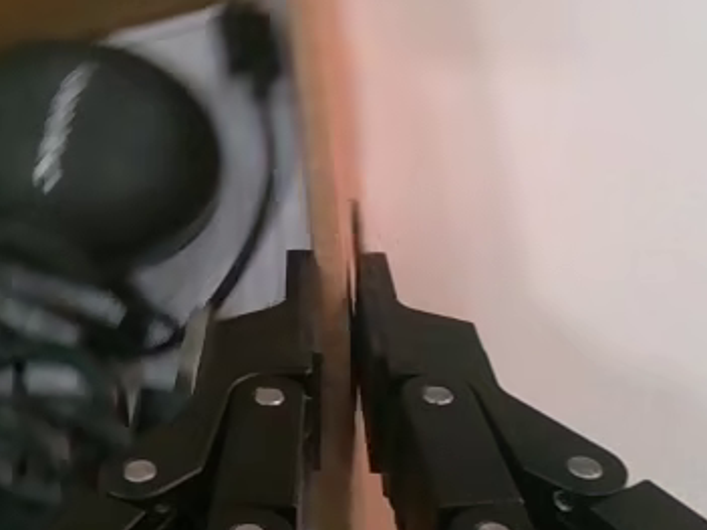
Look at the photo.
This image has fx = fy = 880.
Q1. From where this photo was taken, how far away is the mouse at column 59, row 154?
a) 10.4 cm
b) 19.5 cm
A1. b

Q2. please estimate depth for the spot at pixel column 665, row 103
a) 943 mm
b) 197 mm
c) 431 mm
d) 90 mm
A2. b

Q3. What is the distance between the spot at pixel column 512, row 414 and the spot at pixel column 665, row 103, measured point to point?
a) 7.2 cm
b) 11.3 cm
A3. b

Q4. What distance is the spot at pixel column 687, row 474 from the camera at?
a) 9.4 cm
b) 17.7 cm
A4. b

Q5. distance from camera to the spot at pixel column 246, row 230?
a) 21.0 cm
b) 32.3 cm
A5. a

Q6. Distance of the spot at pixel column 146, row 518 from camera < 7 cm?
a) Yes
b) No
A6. b

